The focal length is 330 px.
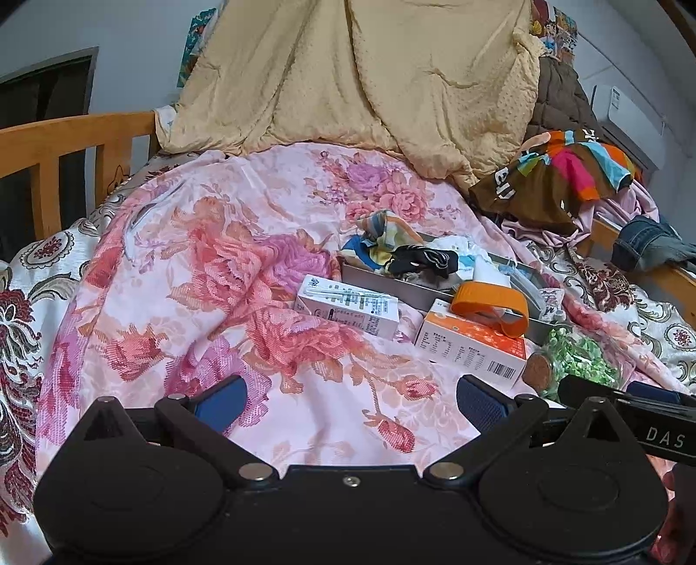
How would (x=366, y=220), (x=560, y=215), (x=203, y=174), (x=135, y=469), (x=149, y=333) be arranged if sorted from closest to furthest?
1. (x=135, y=469)
2. (x=149, y=333)
3. (x=203, y=174)
4. (x=366, y=220)
5. (x=560, y=215)

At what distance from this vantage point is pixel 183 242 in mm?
283

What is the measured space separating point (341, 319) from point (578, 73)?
1.986 meters

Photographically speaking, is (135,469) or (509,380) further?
(509,380)

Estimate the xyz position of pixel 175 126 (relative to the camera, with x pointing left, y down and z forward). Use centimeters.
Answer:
(42.5, -41.8, 61.6)

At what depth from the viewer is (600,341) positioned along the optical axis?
365 millimetres

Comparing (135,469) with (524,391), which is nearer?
(135,469)

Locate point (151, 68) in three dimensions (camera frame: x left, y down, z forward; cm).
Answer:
(84.1, -96.9, 90.3)

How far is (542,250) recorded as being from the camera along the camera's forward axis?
2.279 ft

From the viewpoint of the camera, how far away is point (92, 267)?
200 mm

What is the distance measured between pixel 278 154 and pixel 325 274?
495mm

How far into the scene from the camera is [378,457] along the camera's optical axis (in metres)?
0.194

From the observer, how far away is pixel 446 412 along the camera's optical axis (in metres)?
0.256

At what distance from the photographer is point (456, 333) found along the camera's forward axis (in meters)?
0.337

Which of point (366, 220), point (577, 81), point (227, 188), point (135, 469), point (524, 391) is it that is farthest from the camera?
point (577, 81)

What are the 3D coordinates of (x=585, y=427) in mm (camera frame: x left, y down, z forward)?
(-63, 35, 66)

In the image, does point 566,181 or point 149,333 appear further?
point 566,181

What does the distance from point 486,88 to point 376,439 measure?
1161 millimetres

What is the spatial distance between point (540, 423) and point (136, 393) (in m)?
0.203

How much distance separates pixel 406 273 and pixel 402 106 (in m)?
0.799

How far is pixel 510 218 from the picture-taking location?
0.776 meters

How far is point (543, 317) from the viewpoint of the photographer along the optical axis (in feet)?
1.435

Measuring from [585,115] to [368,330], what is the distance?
123.4cm
